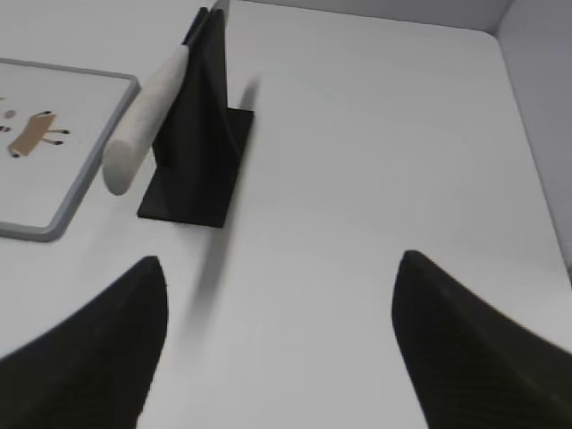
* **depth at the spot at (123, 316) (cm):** 9.0
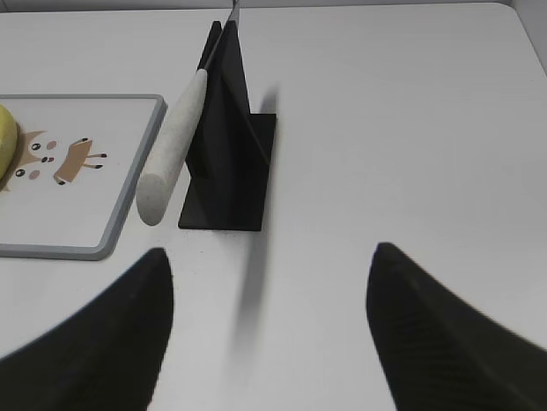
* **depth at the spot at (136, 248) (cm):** 39.4
